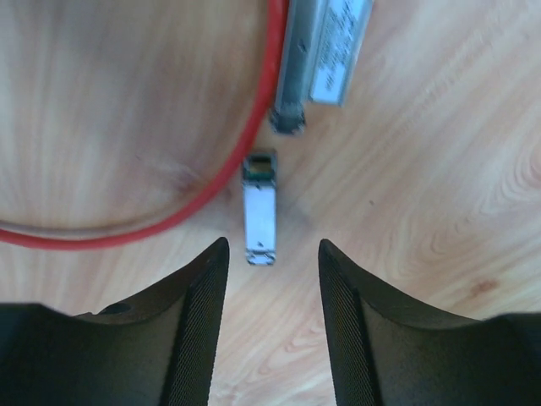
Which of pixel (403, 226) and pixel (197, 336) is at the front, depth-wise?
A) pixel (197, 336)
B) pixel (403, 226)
A) pixel (197, 336)
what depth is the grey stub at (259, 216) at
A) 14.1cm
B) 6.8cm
A) 14.1cm
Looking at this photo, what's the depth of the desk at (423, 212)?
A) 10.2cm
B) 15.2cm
B) 15.2cm
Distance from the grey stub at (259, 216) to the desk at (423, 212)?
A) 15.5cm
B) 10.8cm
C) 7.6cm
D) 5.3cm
C) 7.6cm
